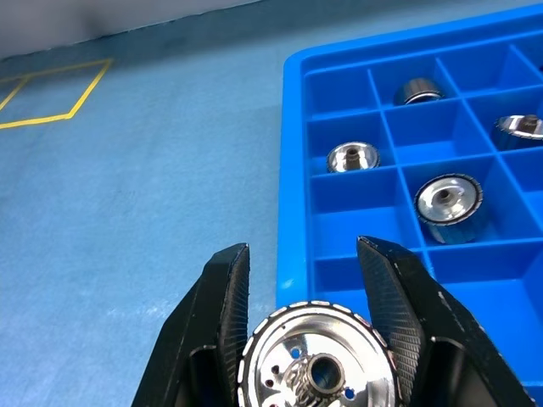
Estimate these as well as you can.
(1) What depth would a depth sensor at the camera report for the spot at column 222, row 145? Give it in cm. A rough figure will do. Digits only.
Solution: 32
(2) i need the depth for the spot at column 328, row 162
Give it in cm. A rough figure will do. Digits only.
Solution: 24
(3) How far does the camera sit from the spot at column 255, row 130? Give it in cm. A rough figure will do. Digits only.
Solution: 32
